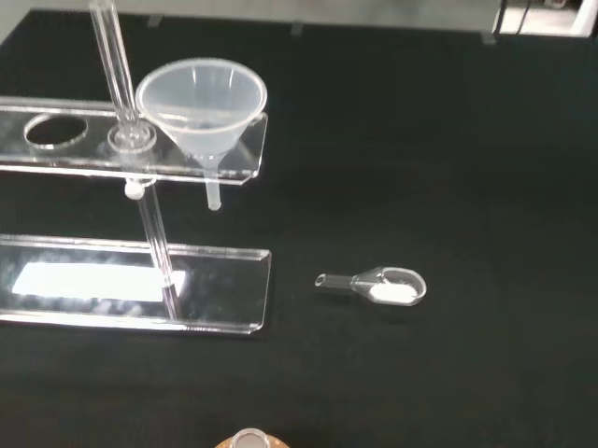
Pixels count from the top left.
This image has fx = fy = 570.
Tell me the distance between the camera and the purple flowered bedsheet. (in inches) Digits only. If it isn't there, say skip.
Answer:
skip
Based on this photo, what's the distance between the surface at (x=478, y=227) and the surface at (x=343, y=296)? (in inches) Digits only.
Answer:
7.2
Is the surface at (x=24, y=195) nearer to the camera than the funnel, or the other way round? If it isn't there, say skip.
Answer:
funnel
